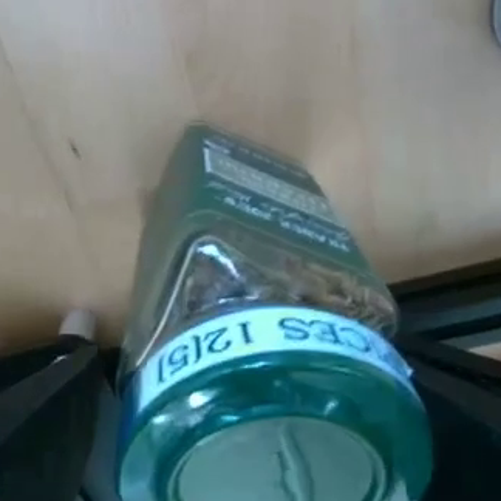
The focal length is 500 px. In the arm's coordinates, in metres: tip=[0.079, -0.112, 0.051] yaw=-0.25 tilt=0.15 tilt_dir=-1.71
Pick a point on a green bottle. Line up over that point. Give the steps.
Green bottle: pixel (262, 402)
Where the gripper would land: (234, 370)
Gap right in the picture ~ 0.000 m
Gap up in the picture ~ 0.022 m (as if seen from straight overhead; perspective puts the point's pixel below the landing spot)
Picture right, in the arm's axes = (cos(yaw), sin(yaw)) = (cos(-0.25), sin(-0.25)) = (0.969, -0.247)
Picture up, in the arm's axes = (-sin(yaw), cos(yaw)) = (0.247, 0.969)
Move = gap right * picture right + gap up * picture up = 0.000 * (0.969, -0.247) + 0.022 * (0.247, 0.969) = (0.005, 0.021) m
Goal = tip + move = (0.079, -0.112) + (0.005, 0.021) = (0.084, -0.091) m
Distance to move = sqrt(0.005**2 + 0.021**2) = 0.022 m
Lined up already (within 0.02 m)? 0.022 >= 0.02, so no
